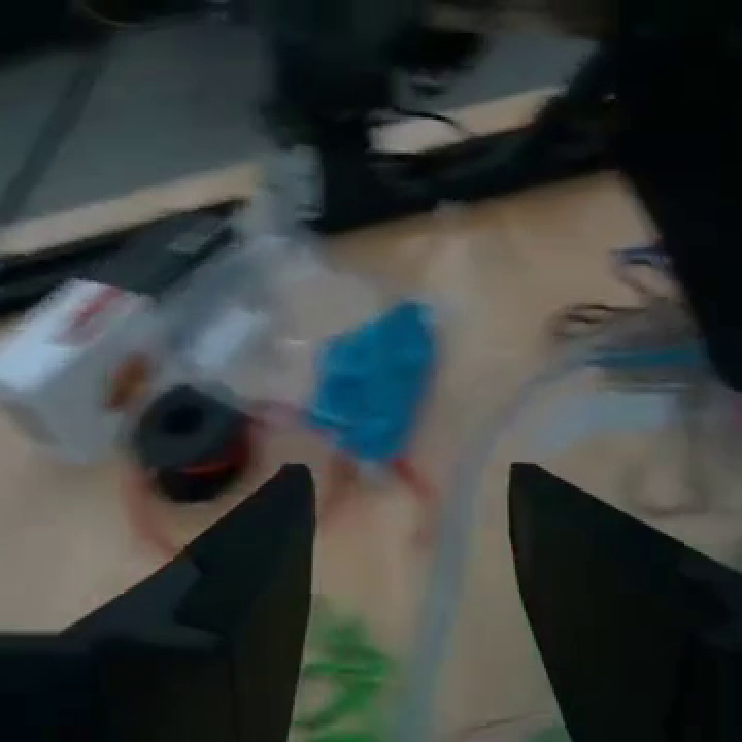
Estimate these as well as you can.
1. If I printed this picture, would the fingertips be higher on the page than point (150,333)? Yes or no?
No
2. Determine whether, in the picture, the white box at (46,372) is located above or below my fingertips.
Above
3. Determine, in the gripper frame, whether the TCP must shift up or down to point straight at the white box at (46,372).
Down
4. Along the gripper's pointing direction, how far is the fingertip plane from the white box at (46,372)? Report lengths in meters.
Roughly 0.255 meters
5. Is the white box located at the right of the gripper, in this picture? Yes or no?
No
